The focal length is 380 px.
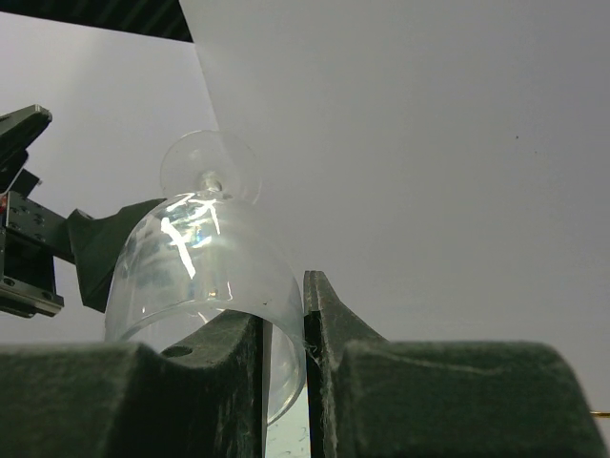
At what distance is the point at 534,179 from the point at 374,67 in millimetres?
291

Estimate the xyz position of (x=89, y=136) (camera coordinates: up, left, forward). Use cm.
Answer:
(16.5, 38.4, 65.5)

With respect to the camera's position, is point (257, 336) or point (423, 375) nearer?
point (423, 375)

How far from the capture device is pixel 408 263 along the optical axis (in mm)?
635

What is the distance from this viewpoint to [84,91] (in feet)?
2.186

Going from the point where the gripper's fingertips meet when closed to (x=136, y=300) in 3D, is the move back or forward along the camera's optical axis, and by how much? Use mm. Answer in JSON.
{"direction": "back", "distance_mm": 35}

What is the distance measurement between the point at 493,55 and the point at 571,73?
0.309 feet

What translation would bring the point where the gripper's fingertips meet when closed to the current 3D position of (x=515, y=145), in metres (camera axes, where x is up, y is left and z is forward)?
(0.132, -0.284, 0.346)

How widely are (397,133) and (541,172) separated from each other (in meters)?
0.211

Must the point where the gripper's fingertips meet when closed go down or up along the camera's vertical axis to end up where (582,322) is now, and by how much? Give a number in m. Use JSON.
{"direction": "down", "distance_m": 0.103}

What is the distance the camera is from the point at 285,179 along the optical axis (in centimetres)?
77.1

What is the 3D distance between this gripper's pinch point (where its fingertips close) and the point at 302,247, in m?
0.632

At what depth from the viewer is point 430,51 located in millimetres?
534

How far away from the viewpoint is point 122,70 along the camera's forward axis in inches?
28.61

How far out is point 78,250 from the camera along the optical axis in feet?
0.763

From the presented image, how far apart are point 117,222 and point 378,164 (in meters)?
0.478

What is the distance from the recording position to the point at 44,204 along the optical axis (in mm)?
587

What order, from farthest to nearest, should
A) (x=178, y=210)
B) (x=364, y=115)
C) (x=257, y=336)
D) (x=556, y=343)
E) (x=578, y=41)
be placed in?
(x=364, y=115) > (x=556, y=343) > (x=578, y=41) > (x=178, y=210) > (x=257, y=336)

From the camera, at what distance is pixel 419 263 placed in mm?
620

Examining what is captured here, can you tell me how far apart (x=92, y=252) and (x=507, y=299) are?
1.757 ft

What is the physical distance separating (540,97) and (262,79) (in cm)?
49.4

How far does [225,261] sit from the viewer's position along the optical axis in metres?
0.116

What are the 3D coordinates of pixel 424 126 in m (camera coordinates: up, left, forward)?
(0.158, -0.178, 0.566)

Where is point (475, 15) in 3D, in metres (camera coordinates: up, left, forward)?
(0.281, -0.221, 0.486)

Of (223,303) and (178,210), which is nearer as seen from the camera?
(223,303)

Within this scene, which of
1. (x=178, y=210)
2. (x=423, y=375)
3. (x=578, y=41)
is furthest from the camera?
(x=578, y=41)

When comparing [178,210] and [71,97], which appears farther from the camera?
[71,97]
